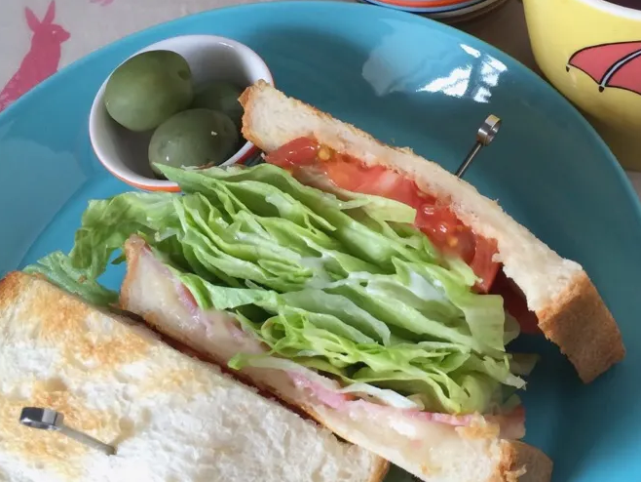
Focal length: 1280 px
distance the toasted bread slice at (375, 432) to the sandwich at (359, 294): 0.036 metres
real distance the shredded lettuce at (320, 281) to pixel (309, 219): 0.017 metres
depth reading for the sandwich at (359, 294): 0.335 metres
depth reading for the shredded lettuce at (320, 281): 0.334 metres
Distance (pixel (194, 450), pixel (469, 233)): 0.089 metres
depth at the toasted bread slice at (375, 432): 0.324 metres
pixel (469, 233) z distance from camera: 0.332 metres
